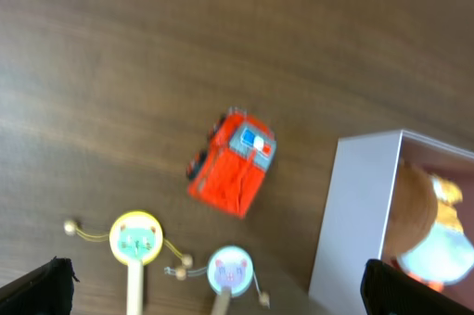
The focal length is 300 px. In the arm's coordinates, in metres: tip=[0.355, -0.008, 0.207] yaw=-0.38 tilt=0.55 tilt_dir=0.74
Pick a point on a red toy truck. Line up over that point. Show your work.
Red toy truck: pixel (225, 170)
Spot straight below the gripper: (161, 207)
Offset right in the picture: about 0.048 m
Offset up in the picture: about 0.038 m
Picture right, in the arm's axes = (cos(yaw), sin(yaw)) = (cos(-0.38), sin(-0.38)) = (0.929, -0.371)
Picture up, in the arm's axes = (-sin(yaw), cos(yaw)) = (0.371, 0.929)
Move = offset right * picture right + offset up * picture up = 0.048 * (0.929, -0.371) + 0.038 * (0.371, 0.929) = (0.059, 0.017) m
Target = tip + move = (0.355, -0.008) + (0.059, 0.017) = (0.414, 0.009) m
Length of the move = sqrt(0.059^2 + 0.017^2) = 0.061 m
Already lined up (within 0.02 m)? 0.061 >= 0.02, so no
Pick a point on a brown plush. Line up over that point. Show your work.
Brown plush: pixel (414, 208)
Spot straight below the gripper: (161, 207)
Offset right in the picture: about 0.245 m
Offset up in the picture: about 0.002 m
Picture right, in the arm's axes = (cos(yaw), sin(yaw)) = (cos(-0.38), sin(-0.38)) = (0.929, -0.371)
Picture up, in the arm's axes = (-sin(yaw), cos(yaw)) = (0.371, 0.929)
Move = offset right * picture right + offset up * picture up = 0.245 * (0.929, -0.371) + 0.002 * (0.371, 0.929) = (0.228, -0.089) m
Target = tip + move = (0.355, -0.008) + (0.228, -0.089) = (0.583, -0.097) m
Length of the move = sqrt(0.228^2 + (-0.089)^2) = 0.245 m
Already lined up (within 0.02 m)? 0.245 >= 0.02, so no
